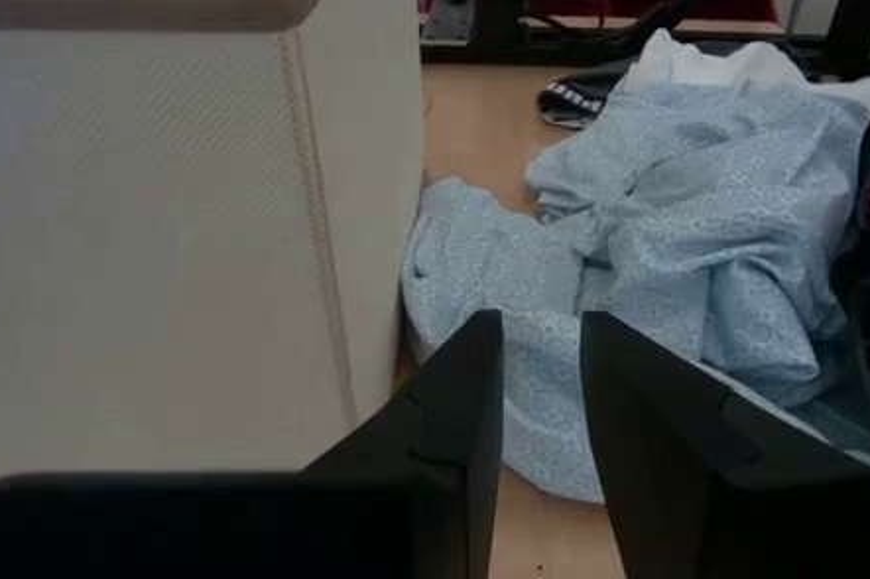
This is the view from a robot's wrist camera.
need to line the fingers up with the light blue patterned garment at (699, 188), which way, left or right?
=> right
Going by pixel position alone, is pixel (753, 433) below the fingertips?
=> yes
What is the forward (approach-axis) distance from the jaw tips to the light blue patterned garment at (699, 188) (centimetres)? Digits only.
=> 20.3
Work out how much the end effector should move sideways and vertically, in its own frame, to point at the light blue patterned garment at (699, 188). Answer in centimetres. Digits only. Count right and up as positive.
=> 9.2, -3.1
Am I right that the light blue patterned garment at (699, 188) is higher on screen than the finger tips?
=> yes
